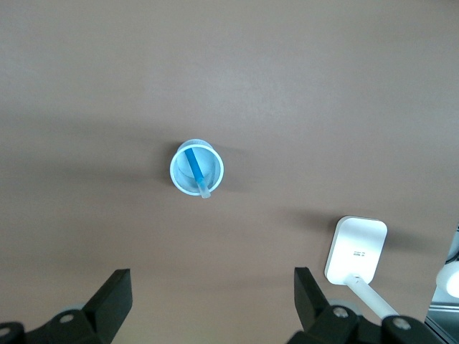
Aim at the blue cup located at (197, 168) image vertical direction ... Up
L/R of the blue cup located at (197, 168) w.r.t. gripper ... Left
the blue cup located at (197, 168) forward separation from the fingertips along the gripper's axis ... 342 millimetres
